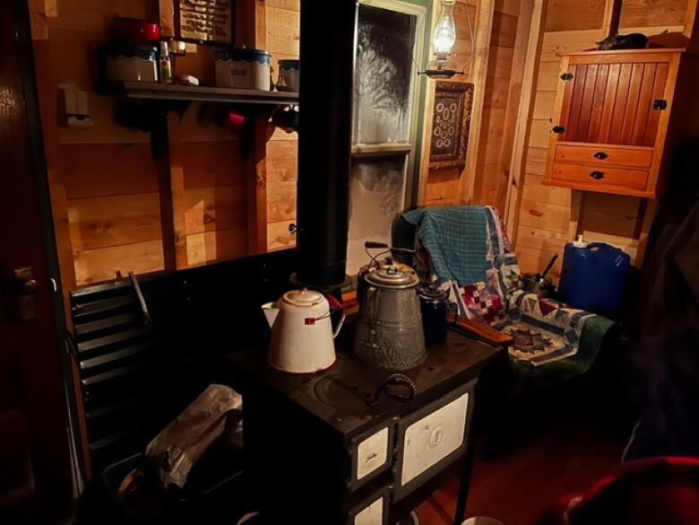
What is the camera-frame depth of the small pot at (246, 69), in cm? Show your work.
Edge pixels: (214, 69), (270, 69)
Physical size across the line of sight ≈ 17.8 cm
Size in the image = 270 - 214 = 56 px
Focal length ≈ 540 px
Distance from the camera = focal length × physical size / size in the image = 540 × 17.8 / 56 = 171.6 cm
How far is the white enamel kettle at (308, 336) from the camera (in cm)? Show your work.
Edge pixels: (304, 287), (304, 374)
Physical size across the line of sight ≈ 23.8 cm
Size in the image = 374 - 287 = 87 px
Distance from the camera = focal length × physical size / size in the image = 540 × 23.8 / 87 = 147.7 cm
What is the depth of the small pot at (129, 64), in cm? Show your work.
Edge pixels: (102, 61), (157, 61)
Physical size across the line of sight ≈ 15.7 cm
Size in the image = 157 - 102 = 55 px
Distance from the camera = focal length × physical size / size in the image = 540 × 15.7 / 55 = 154.1 cm
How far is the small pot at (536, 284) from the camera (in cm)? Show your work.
Edge pixels: (522, 280), (555, 288)
Physical size across the line of sight ≈ 18.7 cm
Size in the image = √((555 - 522)² + (288 - 280)²) = 34 px
Distance from the camera = focal length × physical size / size in the image = 540 × 18.7 / 34 = 297.0 cm
